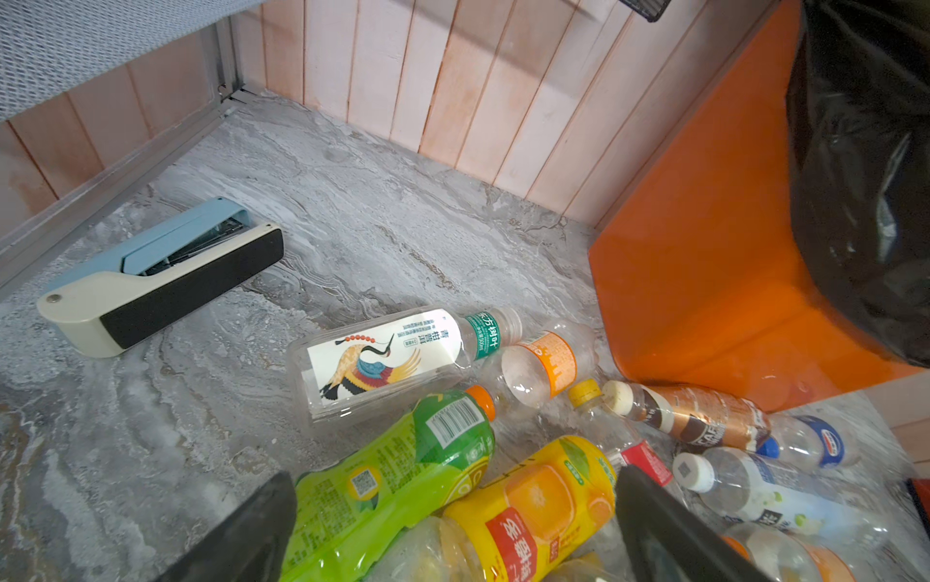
From the gripper's fingertips, what is the position of the stapler, in cm? Axes: x right, y down, z forward. -> -20.6, -6.3, 13.5
